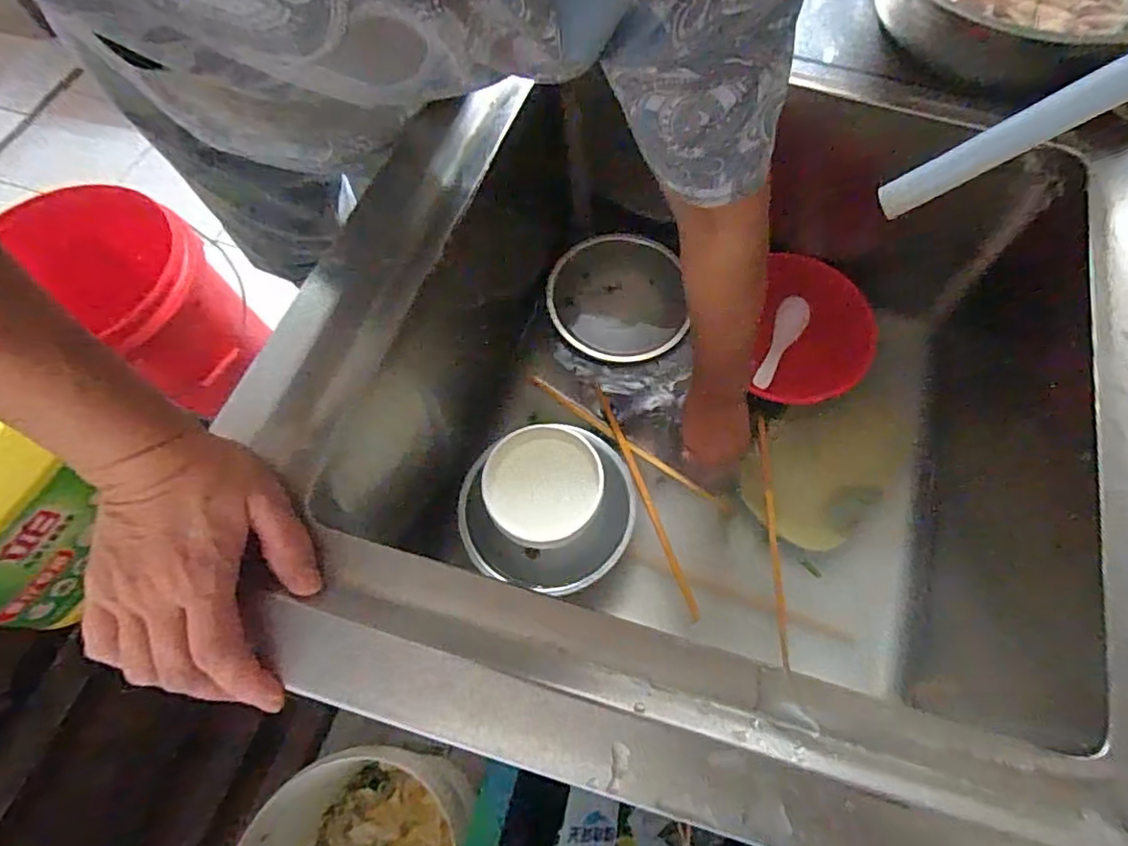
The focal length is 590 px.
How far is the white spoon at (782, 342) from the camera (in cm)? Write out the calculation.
Edges: (799, 296), (765, 391)
Real span parallel to the image plane ≈ 11.3 cm
Span in the image = √((799 − 765)² + (391 − 296)²) = 101 px
Distance = focal length × real span / span in the image = 590 × 11.3 / 101 = 66.0 cm
